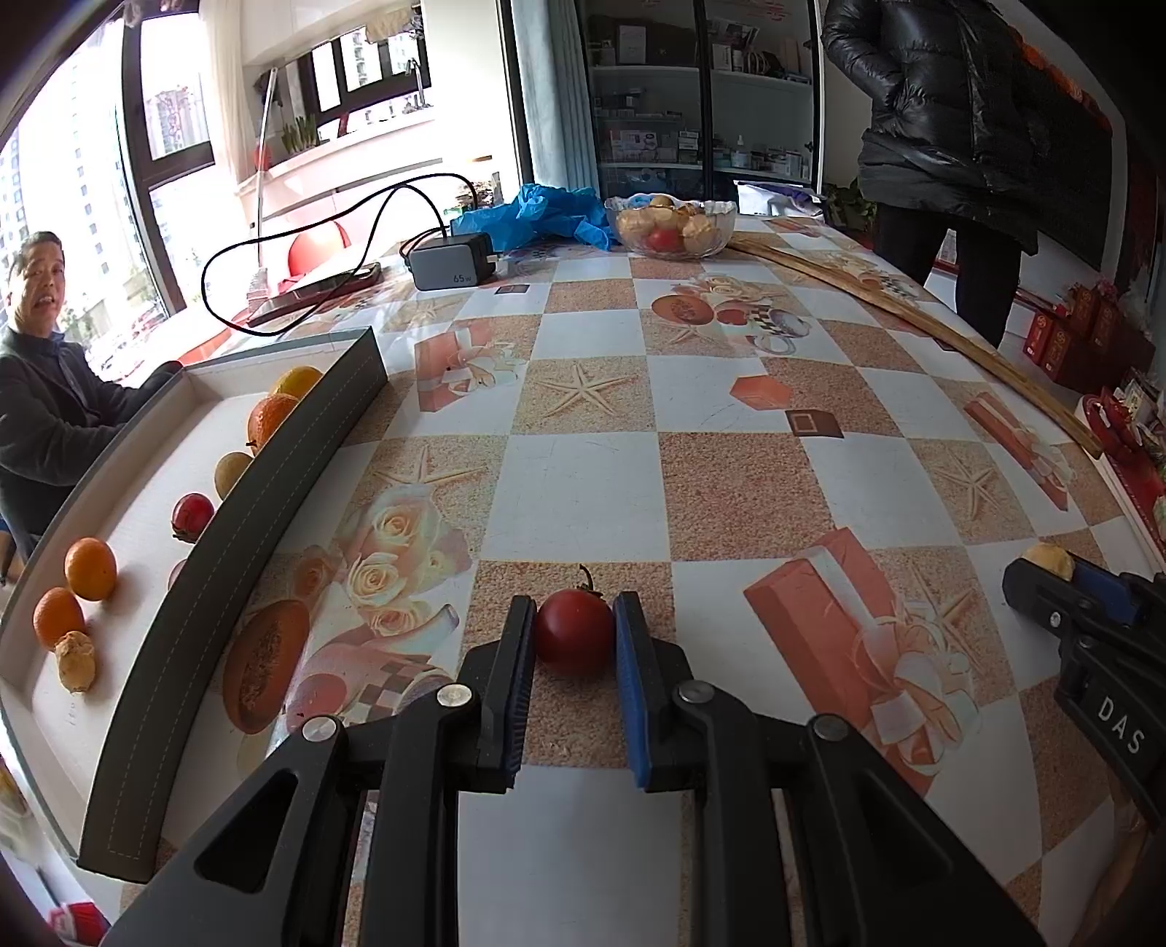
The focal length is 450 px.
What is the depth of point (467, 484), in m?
0.171
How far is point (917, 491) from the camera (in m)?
0.147
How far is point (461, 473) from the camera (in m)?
0.175
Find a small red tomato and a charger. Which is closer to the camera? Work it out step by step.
Small red tomato: at (573, 623), depth ≈ 10.5 cm
Charger: at (451, 261), depth ≈ 32.2 cm
Depths: 10.5 < 32.2
Answer: small red tomato
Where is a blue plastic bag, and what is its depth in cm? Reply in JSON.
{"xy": [540, 212], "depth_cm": 36.1}
